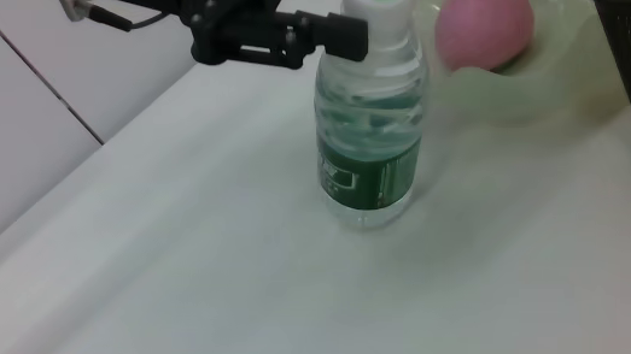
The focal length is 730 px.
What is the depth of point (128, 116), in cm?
89.2
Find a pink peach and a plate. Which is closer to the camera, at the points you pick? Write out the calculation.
Pink peach: at (485, 23), depth ≈ 46.1 cm
Plate: at (543, 78), depth ≈ 40.2 cm
Comparison: 40.2 < 46.1
Answer: plate
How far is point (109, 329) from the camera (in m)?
0.547
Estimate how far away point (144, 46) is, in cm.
87.8
